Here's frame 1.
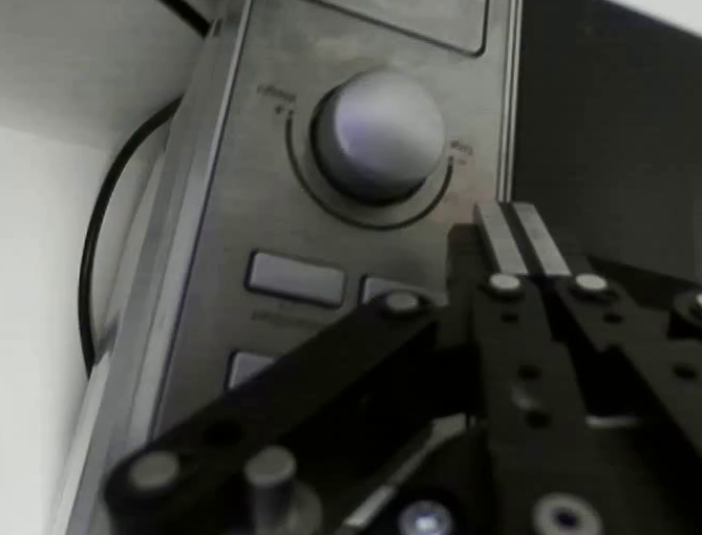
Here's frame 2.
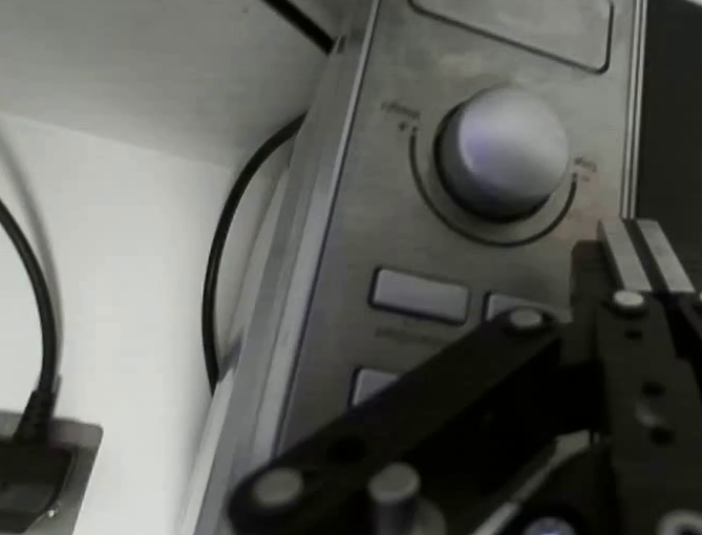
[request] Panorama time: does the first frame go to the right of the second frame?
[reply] yes
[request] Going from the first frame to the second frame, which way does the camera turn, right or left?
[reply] left
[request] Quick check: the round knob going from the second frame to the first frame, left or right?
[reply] left
